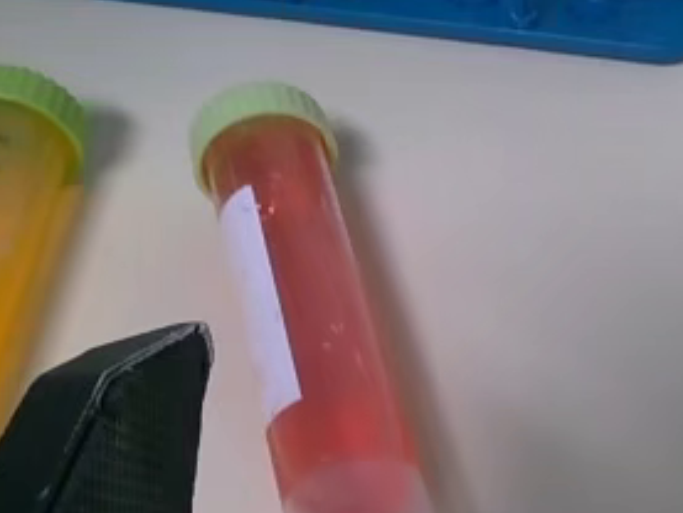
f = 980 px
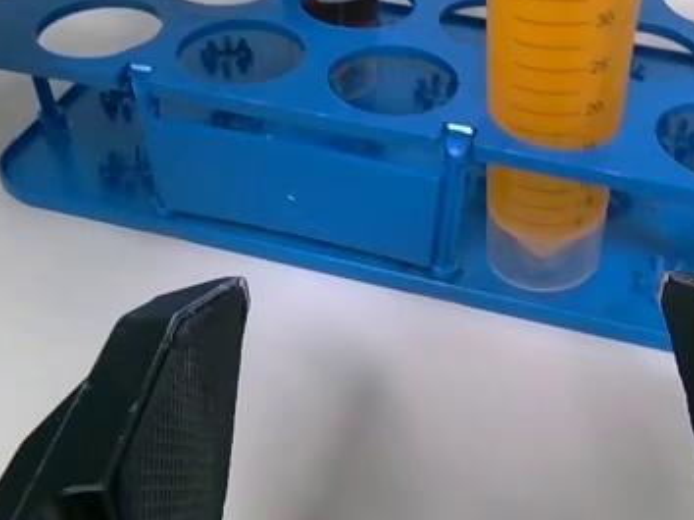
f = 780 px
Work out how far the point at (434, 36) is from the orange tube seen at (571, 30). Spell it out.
Two inches
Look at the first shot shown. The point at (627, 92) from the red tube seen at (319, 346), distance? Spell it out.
Five inches
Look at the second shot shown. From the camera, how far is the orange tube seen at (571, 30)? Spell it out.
Six inches
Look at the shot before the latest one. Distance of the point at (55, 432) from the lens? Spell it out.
Three inches
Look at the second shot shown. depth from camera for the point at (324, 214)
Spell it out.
Seven inches
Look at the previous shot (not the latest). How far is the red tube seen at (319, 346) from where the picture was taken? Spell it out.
Eight inches
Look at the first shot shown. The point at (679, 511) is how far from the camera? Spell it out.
Eight inches
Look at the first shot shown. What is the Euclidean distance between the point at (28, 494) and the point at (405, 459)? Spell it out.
Five inches
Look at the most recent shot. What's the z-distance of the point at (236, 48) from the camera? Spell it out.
Eight inches
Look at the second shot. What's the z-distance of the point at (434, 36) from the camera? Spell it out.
Eight inches
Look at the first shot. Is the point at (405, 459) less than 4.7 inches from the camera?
No
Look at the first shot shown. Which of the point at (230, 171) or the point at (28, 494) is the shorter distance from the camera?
The point at (28, 494)
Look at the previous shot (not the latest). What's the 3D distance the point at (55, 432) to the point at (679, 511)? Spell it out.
Six inches
